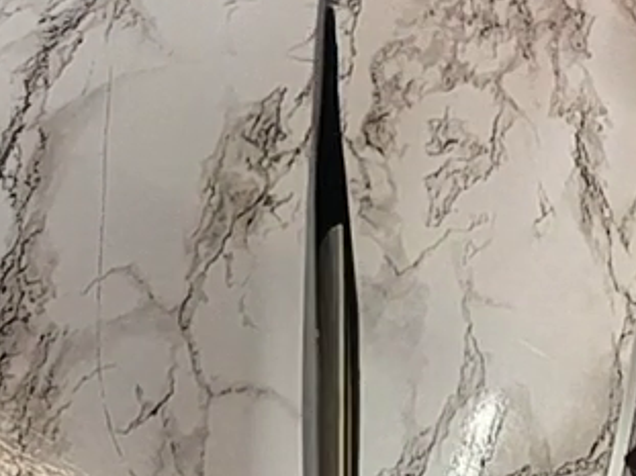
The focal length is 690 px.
Given the surface at x=583, y=180 and the surface at x=62, y=276, return the one farther from the camera.
=> The surface at x=583, y=180.
the surface at x=571, y=48 further than 100 centimeters from cam
True or false?
=> False.
Where along the depth axis is the surface at x=133, y=217, counting from the camera (centimetres)?
=> 29.3 centimeters.
In the actual world, the surface at x=426, y=166 is how far from the surface at x=133, y=217 (centimetres)?
=> 14.4 centimeters.
